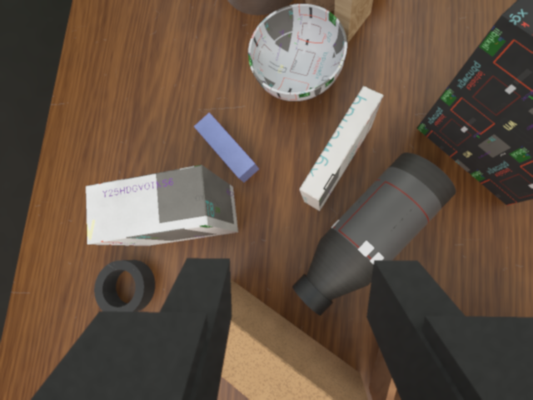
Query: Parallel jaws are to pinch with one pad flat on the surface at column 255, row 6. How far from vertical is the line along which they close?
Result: 85°.
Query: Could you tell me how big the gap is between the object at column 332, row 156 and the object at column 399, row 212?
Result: 1.7 cm.
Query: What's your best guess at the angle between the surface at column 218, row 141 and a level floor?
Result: 0°.
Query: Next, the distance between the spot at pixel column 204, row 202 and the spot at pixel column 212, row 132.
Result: 9.5 cm.
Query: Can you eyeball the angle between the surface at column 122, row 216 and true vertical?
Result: 90°.
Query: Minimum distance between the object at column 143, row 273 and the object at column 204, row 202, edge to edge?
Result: 1.5 cm.
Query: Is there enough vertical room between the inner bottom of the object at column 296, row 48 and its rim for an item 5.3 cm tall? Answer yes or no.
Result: No.
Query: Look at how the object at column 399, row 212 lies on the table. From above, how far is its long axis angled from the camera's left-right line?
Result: 46°.
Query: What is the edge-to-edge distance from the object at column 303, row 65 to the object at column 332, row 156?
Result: 3.0 cm.
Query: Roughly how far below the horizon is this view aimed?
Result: 76°.
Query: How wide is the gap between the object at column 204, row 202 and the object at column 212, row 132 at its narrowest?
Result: 1.0 cm.
